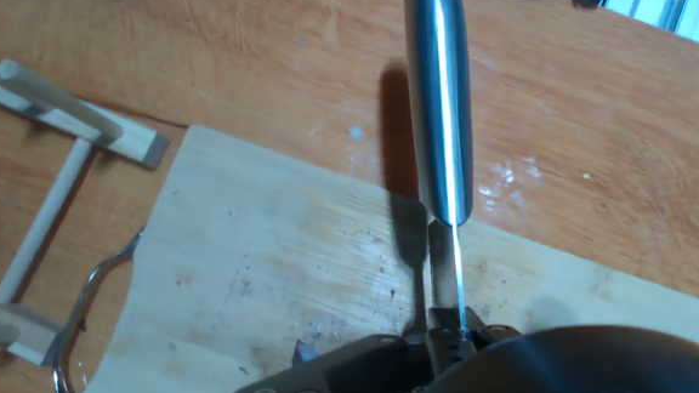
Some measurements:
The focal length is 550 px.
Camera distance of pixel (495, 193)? 31 centimeters
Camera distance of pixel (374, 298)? 29 centimeters
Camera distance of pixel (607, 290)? 29 centimeters
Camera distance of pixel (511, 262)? 29 centimeters
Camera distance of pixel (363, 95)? 33 centimeters
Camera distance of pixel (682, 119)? 32 centimeters
